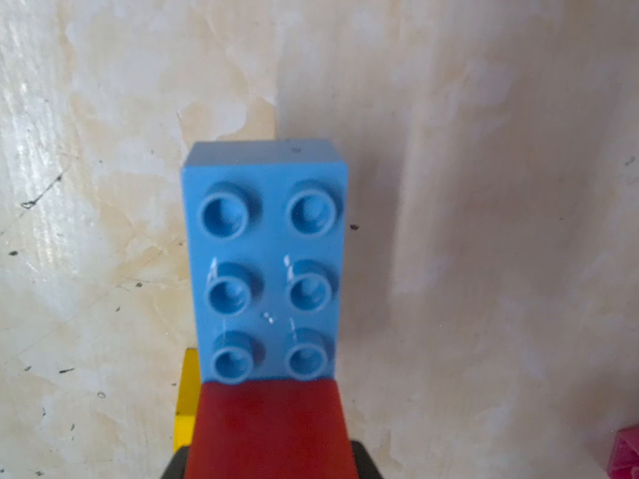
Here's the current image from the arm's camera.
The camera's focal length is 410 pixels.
So how far is the long light-blue brick at pixel (266, 259) from the spot at pixel (12, 391)? Use centimeters. A rough figure will do. Say it as you would aloud.
Answer: Fourteen centimetres
How far off is the spot at pixel (462, 330) from the spot at pixel (570, 370)? Use centimeters. A rough figure will do. Say it as you would aloud.
Answer: Six centimetres
Based on this photo, what's the distance between the spot at pixel (109, 43) and the spot at pixel (292, 440)? Use centimeters. A rough figure will do. Say it as you would aloud.
Answer: Eleven centimetres
Tell me how far into the scene the spot at pixel (12, 391) sits, measured from the camera. Use centimeters. A rough figure will do. Say it as you would aloud.
Answer: Fifteen centimetres
I'd like to know which is nearer the camera: the spot at pixel (94, 315) or the long light-blue brick at pixel (266, 259).
Answer: The long light-blue brick at pixel (266, 259)
how far away is the spot at pixel (223, 388) from the camera in this shot
Use centimeters. A rough figure will do. Say it as you would aloud.
Answer: Nine centimetres
Compare the spot at pixel (292, 440) with the spot at pixel (109, 43): which one is closer to the camera?
Answer: The spot at pixel (292, 440)
distance from camera to the spot at pixel (570, 370)? Use centimeters. A rough figure will do. Say it as you would aloud.
Answer: Twenty centimetres
